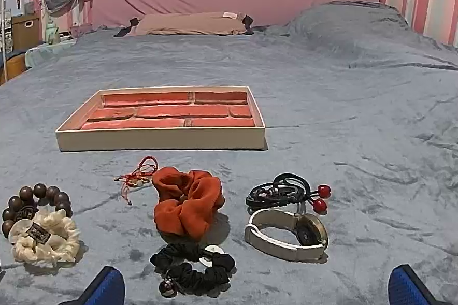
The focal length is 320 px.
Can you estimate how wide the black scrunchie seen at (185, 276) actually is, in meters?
0.07 m
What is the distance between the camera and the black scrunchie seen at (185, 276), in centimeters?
25 cm
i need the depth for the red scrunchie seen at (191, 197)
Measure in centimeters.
31 cm
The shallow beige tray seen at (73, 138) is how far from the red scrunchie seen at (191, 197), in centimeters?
26 cm
